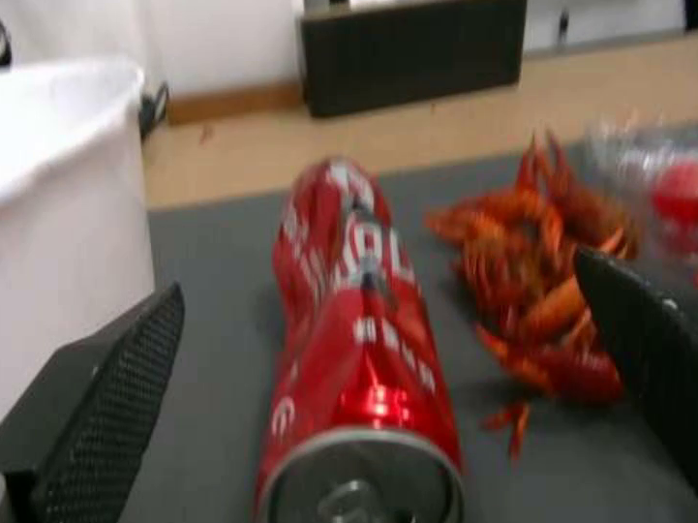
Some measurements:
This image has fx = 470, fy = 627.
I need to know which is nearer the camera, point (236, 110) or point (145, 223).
point (145, 223)
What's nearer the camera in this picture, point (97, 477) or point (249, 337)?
point (97, 477)
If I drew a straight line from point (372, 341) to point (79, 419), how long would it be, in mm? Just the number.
68
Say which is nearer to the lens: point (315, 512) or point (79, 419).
point (79, 419)
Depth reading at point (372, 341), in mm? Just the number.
122
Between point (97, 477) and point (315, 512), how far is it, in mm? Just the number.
56
